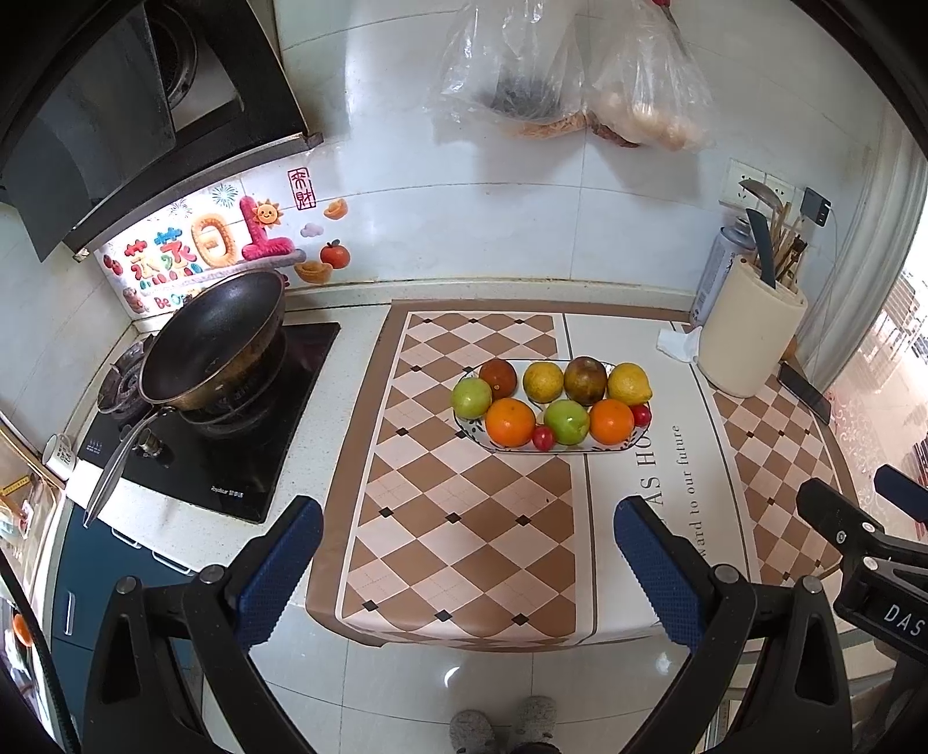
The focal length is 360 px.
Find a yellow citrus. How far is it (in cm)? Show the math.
Pixel: (544, 381)
Opposite edges: (542, 361), (542, 403)
Size in the image = 403 - 361 = 42 px
Physical size ≈ 5.7 cm
Distance from the camera = focal length * physical size / size in the image = 360 * 5.7 / 42 = 48.9 cm
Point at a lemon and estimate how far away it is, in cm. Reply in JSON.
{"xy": [630, 383], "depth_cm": 43.9}
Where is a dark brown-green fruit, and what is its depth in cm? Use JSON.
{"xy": [584, 379], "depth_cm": 45.7}
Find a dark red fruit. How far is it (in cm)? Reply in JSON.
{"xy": [497, 375], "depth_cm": 47.5}
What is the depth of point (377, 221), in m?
0.558
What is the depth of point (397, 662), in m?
0.867
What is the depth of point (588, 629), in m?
0.311
